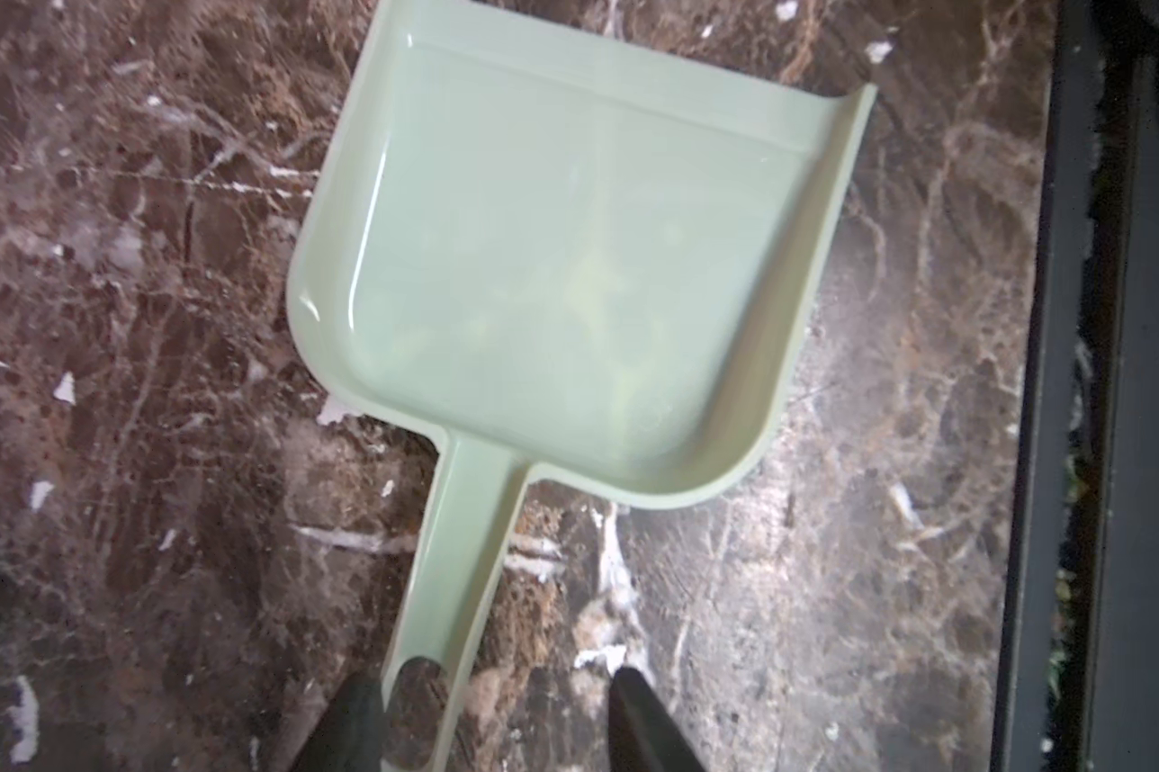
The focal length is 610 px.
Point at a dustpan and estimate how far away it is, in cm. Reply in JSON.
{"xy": [579, 237], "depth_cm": 16.5}
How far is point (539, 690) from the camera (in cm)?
15.7
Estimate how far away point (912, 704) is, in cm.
14.9
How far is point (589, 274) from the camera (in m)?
0.16
